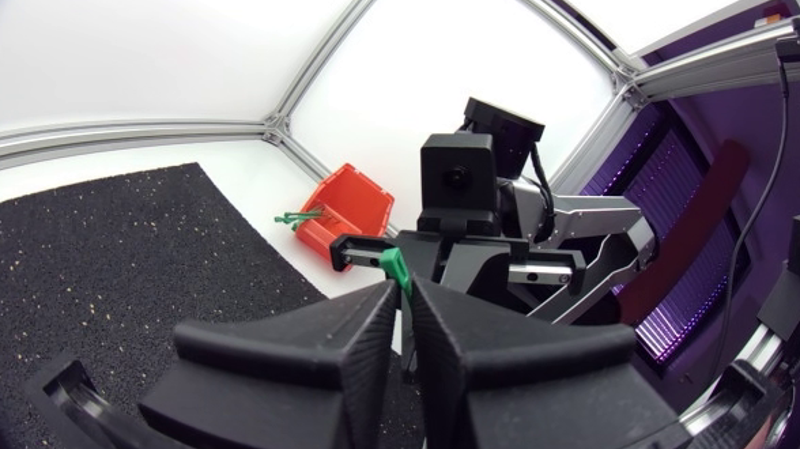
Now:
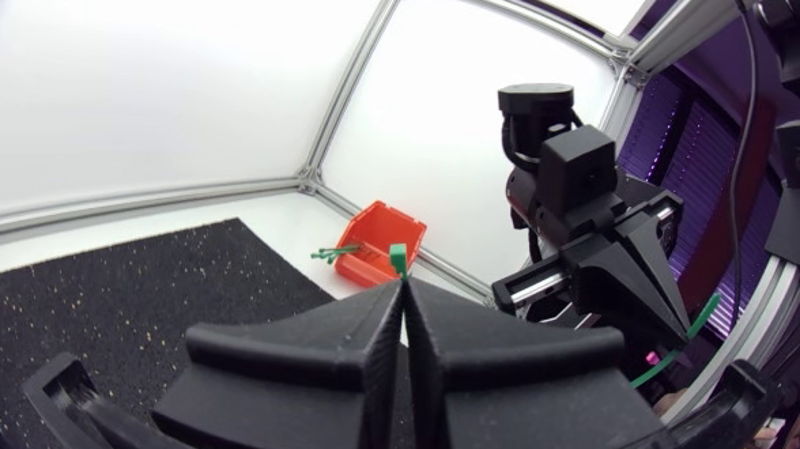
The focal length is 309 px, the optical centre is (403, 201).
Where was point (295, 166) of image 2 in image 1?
[264, 112]
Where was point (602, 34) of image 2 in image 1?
[612, 48]
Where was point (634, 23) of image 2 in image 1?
[649, 50]
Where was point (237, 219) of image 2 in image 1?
[196, 165]
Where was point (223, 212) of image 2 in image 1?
[182, 155]
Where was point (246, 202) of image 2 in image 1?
[207, 145]
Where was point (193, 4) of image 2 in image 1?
out of view
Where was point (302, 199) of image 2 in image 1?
[266, 148]
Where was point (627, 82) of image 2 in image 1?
[625, 100]
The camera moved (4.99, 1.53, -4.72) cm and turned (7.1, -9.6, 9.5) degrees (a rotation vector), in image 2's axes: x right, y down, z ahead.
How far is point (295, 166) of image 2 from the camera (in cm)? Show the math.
Match in image 1: (264, 112)
Lens distortion: too large to triangulate
Estimated depth ≈ 91.7 cm
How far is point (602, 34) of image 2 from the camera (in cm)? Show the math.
Match in image 1: (612, 48)
Lens distortion: too large to triangulate
Estimated depth ≈ 62.9 cm
